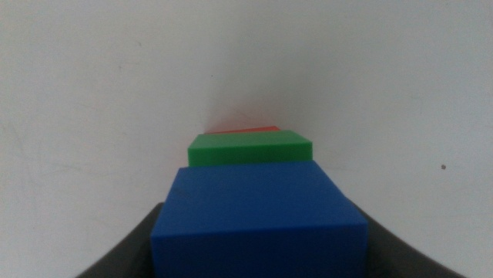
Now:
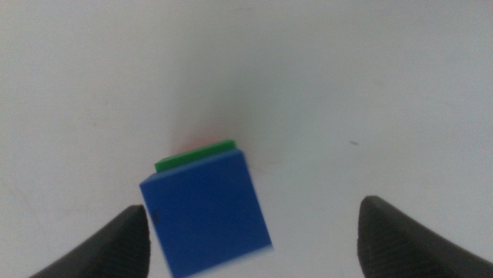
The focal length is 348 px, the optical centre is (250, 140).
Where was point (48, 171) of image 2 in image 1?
[52, 113]
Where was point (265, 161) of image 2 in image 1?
[322, 163]
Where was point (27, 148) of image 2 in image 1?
[31, 78]
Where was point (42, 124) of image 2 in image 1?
[55, 52]
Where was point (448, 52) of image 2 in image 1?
out of view
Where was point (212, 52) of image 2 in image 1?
[291, 5]
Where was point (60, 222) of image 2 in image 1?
[55, 178]
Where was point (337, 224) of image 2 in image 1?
hidden
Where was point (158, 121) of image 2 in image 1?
[200, 81]
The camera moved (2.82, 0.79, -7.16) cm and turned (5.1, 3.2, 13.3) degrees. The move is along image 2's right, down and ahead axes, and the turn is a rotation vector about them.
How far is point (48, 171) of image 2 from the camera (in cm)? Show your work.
Same point in image 1: (52, 113)
Lens distortion: small
With the camera's turn undone = (52, 113) rotated by (-5.1, -3.2, -13.3) degrees = (28, 194)
Disparity in y = 194 − 171 = 23 px
Pixels from centre = 194 − 140 = 54 px
Depth = (focal length × move down − pixels from centre × move ahead) ÷ disparity = (348 × 0.79 − 54 × (-7.16)) ÷ 23 = (274.92 − (-386.64)) ÷ 23 = 661.56 ÷ 23 = 28.8 cm
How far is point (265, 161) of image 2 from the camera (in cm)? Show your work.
Same point in image 1: (322, 163)
Lens distortion: small
With the camera's turn undone = (322, 163) rotated by (-5.1, -3.2, -13.3) degrees = (309, 179)
Disparity in x = 309 − 265 = 44 px
Pixels from centre = 309 − 250 = 59 px
Depth = (focal length × move right − pixels from centre × move ahead) ÷ disparity = (348 × 2.82 − 59 × (-7.16)) ÷ 44 = (981.36 − (-422.44)) ÷ 44 = 1403.8 ÷ 44 = 31.9 cm
